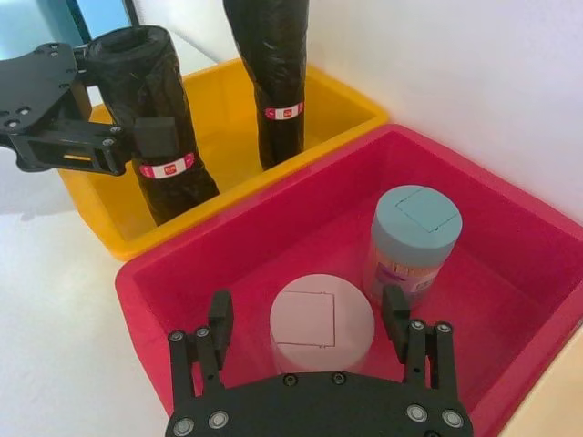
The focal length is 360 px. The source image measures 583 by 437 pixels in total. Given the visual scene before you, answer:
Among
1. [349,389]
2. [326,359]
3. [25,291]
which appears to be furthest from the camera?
[25,291]

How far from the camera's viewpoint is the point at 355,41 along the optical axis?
30.4 centimetres

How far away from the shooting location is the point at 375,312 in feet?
0.806

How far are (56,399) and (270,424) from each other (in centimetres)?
20.0

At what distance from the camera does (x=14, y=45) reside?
1417 millimetres

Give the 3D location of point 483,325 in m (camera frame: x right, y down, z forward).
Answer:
(0.129, 0.072, 0.241)

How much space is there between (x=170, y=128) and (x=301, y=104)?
0.157m

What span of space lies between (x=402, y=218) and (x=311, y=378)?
0.394 feet

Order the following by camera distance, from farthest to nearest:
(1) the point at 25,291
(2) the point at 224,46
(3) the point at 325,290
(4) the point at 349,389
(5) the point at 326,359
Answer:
(2) the point at 224,46
(1) the point at 25,291
(3) the point at 325,290
(5) the point at 326,359
(4) the point at 349,389

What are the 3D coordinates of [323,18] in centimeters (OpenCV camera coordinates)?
(2.7, -18.0, 32.0)

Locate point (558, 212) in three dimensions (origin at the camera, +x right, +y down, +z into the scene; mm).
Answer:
(168, -4, 224)

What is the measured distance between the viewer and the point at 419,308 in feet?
0.819

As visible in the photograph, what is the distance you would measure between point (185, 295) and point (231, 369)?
57mm

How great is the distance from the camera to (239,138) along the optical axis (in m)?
0.378

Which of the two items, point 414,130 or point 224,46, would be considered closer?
point 414,130

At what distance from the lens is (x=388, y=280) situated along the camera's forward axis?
221 millimetres

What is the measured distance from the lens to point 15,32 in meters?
1.398

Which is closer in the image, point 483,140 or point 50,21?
point 483,140

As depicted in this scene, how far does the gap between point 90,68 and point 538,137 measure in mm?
265

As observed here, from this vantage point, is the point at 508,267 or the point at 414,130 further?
the point at 414,130

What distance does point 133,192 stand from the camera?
1.070 ft

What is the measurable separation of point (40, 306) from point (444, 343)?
274mm

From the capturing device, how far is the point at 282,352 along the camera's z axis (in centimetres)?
15.4
